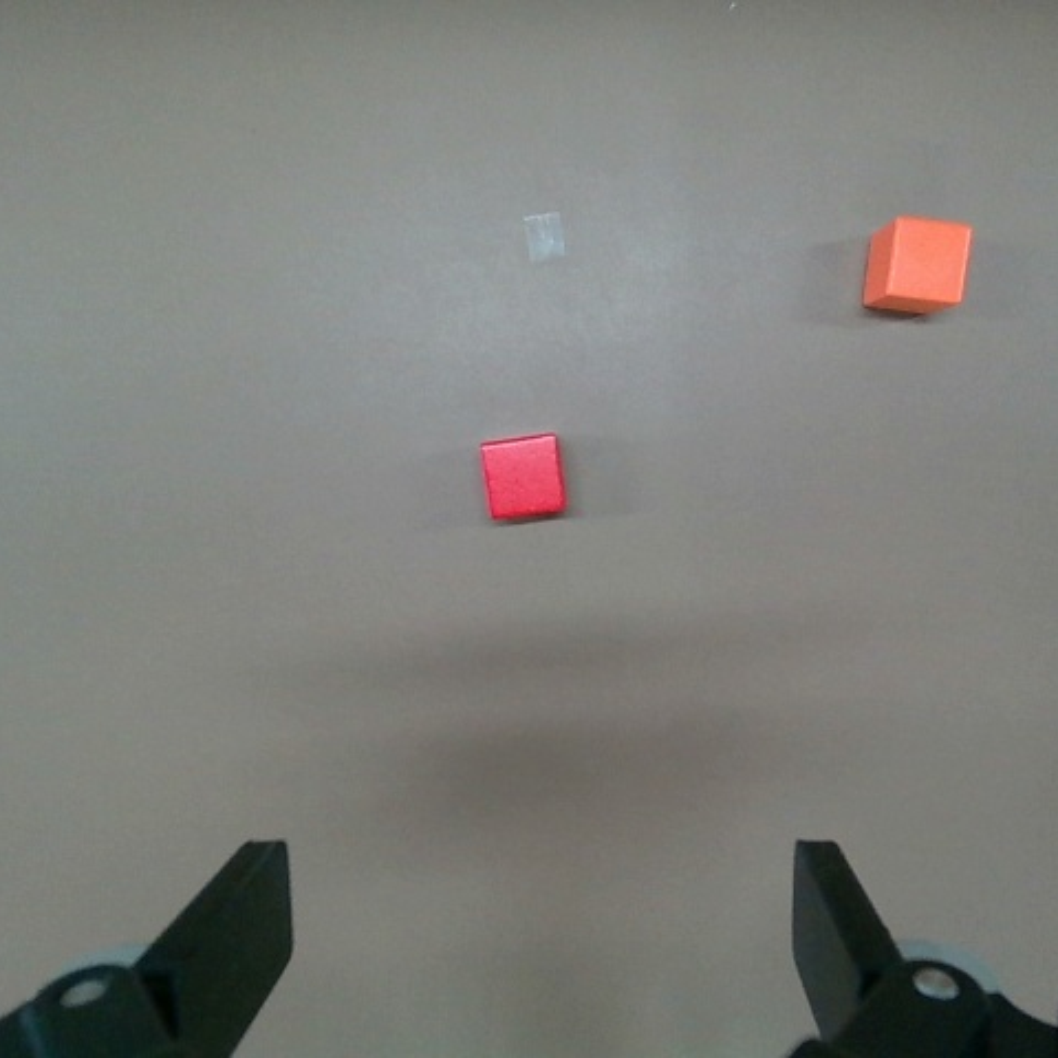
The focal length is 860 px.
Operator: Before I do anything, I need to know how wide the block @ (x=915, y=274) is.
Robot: 6.0 centimeters
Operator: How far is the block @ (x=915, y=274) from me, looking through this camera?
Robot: 53.8 centimeters
